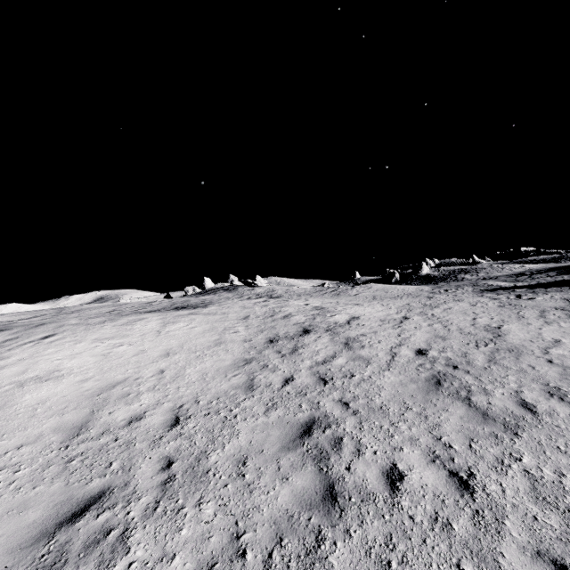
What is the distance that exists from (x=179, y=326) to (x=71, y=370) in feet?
17.0

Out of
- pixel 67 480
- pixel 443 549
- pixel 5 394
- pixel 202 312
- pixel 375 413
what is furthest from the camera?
pixel 202 312

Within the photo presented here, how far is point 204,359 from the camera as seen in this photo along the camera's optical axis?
33.5 feet

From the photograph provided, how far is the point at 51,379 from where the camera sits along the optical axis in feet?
28.1

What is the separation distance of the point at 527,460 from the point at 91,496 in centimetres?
753

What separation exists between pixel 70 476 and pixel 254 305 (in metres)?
16.8

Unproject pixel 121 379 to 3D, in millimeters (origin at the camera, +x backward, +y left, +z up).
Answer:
(-8641, 4955, -2876)

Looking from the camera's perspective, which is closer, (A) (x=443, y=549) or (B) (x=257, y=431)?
(A) (x=443, y=549)

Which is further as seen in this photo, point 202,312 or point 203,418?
point 202,312

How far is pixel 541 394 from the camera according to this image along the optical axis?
696 centimetres

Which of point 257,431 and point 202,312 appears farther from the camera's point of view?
point 202,312

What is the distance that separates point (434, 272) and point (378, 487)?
70.2m

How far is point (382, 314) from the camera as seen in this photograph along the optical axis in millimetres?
17125

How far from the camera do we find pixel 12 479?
5.21 metres

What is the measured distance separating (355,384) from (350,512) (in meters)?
4.07

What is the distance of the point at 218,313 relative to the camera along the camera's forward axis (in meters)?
17.0

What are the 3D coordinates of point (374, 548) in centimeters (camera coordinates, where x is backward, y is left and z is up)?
(-372, -117, -344)

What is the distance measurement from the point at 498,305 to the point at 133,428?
63.7ft

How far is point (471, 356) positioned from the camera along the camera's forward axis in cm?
949

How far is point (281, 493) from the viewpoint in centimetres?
464

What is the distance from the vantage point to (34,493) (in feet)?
16.0

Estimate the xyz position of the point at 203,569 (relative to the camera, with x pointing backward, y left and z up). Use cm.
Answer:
(-362, 104, -362)

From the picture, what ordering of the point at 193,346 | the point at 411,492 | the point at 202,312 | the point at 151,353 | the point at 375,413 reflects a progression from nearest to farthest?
the point at 411,492 < the point at 375,413 < the point at 151,353 < the point at 193,346 < the point at 202,312
